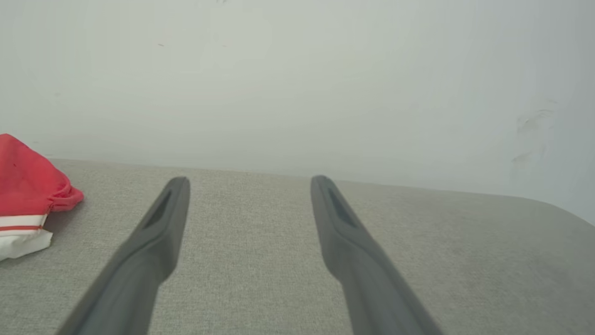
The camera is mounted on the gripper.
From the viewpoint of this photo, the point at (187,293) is 25.7 cm away.
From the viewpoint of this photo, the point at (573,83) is 73.8 cm away.
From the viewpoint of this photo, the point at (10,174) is 27.2 cm away.
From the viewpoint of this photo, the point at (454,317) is 30.0 cm away.
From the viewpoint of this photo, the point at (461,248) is 40.4 cm away.
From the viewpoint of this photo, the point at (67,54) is 52.4 cm away.
